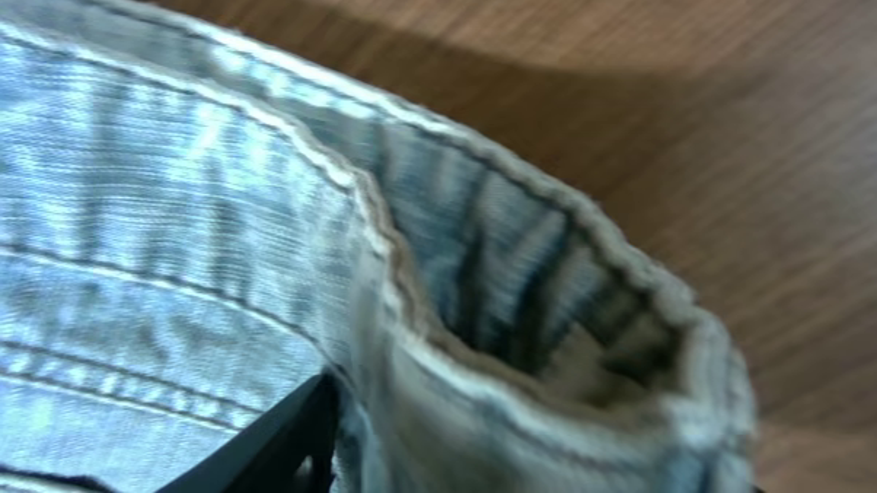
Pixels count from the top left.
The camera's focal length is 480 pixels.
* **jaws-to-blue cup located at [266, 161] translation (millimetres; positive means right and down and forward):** not in frame
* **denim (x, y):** [481, 289]
